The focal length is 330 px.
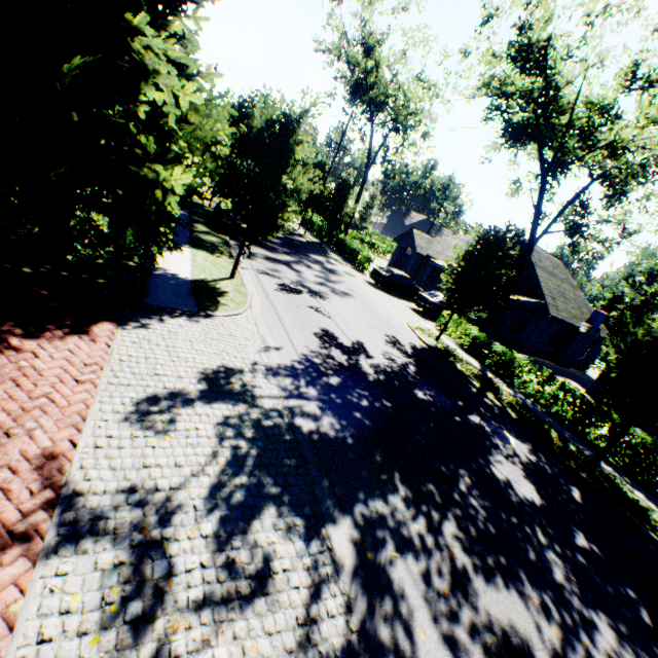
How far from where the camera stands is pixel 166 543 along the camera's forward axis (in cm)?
373

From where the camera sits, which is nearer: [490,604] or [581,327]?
[490,604]

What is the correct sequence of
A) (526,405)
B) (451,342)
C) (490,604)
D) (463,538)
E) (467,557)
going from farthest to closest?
(451,342), (526,405), (463,538), (467,557), (490,604)

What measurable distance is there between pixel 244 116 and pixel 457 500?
17.8 metres

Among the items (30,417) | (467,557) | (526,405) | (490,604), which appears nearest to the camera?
(30,417)

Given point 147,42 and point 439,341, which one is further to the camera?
point 439,341

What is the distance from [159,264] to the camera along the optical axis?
35.7ft

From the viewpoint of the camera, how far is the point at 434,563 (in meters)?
5.00

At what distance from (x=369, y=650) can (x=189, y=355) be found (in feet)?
18.9

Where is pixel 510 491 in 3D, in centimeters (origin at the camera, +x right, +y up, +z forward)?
(421, -378, 764)

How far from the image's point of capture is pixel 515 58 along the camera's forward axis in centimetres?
1332

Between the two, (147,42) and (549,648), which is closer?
(549,648)

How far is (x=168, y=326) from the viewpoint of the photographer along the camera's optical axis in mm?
7836

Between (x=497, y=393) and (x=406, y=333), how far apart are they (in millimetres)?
4838

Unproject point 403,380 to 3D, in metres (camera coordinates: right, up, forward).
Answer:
(2.46, -1.72, 10.88)

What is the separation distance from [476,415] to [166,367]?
9.39 meters

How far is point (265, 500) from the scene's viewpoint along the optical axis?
472cm

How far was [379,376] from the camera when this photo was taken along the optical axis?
10367mm

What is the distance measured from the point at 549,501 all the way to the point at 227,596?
26.1ft

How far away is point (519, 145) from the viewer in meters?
17.5

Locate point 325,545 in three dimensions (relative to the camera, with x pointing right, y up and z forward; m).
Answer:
(-0.05, -2.97, 4.52)

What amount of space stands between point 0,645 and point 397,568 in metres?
4.23

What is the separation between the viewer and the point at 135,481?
423cm
